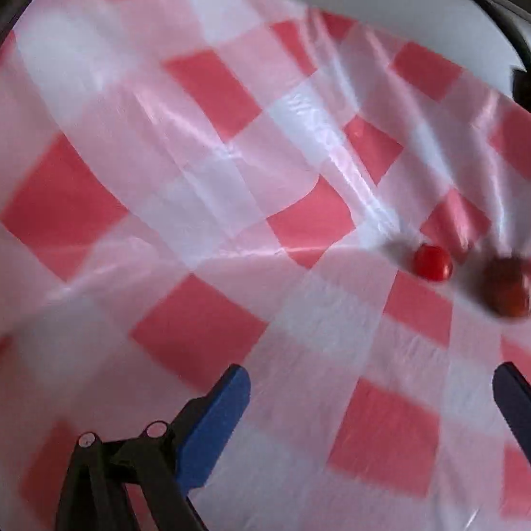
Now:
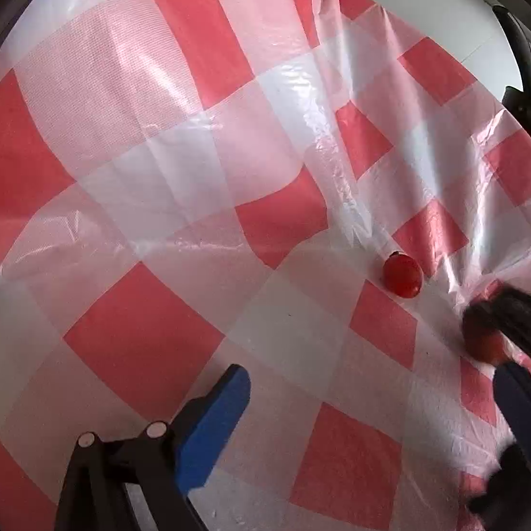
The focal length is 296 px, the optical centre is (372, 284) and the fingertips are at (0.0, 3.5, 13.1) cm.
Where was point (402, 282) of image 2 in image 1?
[432, 270]
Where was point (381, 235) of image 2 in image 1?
[409, 229]
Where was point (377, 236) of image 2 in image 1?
[405, 231]
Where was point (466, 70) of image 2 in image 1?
[454, 64]
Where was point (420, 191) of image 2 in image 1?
[437, 184]
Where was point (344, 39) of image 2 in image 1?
[338, 60]
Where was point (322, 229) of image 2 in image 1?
[351, 230]
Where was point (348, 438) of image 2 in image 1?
[383, 409]
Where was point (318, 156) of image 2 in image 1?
[333, 166]
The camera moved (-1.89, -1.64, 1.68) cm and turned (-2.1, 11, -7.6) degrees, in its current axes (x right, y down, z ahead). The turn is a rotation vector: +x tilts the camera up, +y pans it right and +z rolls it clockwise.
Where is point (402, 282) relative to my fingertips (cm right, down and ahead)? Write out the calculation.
In image 1: (432, 270)
Lens distortion: small
Without the rotation = (432, 270) rotated by (2.1, -11, 7.6) degrees = (377, 264)
Shift in x = 377 − 402 = -25 px
Pixels from centre = 377 − 372 = 5 px
Depth = (focal length × move right − pixels from centre × move ahead) / shift = (296 × (-1.89) − 5 × 1.68) / (-25) = (-559.44 − 8.4) / (-25) = -567.84 / (-25) = 22.7 cm
Right of the camera = (x − centre x) × depth / focal length = (402 − 372) × 22.7 / 296 = 2.3 cm
Down from the camera = (y − centre y) × depth / focal length = (282 − 284) × 22.7 / 296 = -0.2 cm
From the fingertips = (right, down, depth) − fingertips = (2.3, -0.2, 22.7) − (0.0, 3.5, 13.1) = (2.3, -3.7, 9.6) cm
Between the fingers? no
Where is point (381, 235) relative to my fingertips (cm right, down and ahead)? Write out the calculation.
In image 1: (409, 229)
Lens distortion: small
Without the rotation = (409, 229) rotated by (2.1, -11, 7.6) degrees = (360, 220)
Shift in x = 360 − 381 = -21 px
Pixels from centre = 360 − 372 = -12 px
Depth = (focal length × move right − pixels from centre × move ahead) / shift = (296 × (-1.89) − (-12) × 1.68) / (-21) = (-559.44 − (-20.16)) / (-21) = -539.28 / (-21) = 25.7 cm
Right of the camera = (x − centre x) × depth / focal length = (381 − 372) × 25.7 / 296 = 0.8 cm
Down from the camera = (y − centre y) × depth / focal length = (235 − 284) × 25.7 / 296 = -4.3 cm
From the fingertips = (right, down, depth) − fingertips = (0.8, -4.3, 25.7) − (0.0, 3.5, 13.1) = (0.8, -7.8, 12.6) cm
Between the fingers? no
